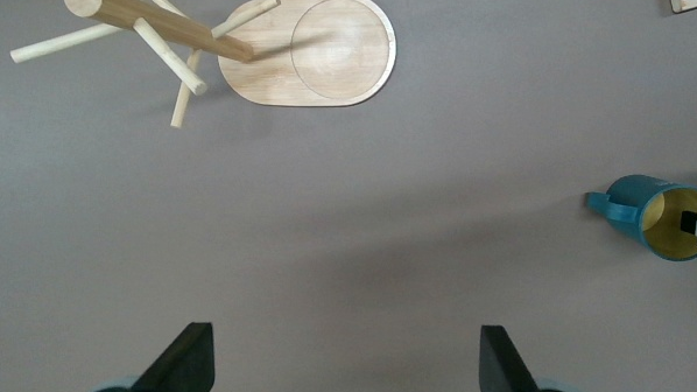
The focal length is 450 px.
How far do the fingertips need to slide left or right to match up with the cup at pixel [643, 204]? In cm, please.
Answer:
Looks like 28.4 cm to the right.
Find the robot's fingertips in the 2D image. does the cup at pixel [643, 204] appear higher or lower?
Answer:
In the 2D image, the cup at pixel [643, 204] appears higher than the robot's fingertips.
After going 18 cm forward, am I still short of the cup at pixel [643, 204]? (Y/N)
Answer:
Y
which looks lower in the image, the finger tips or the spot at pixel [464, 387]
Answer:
The spot at pixel [464, 387] is lower in the image.
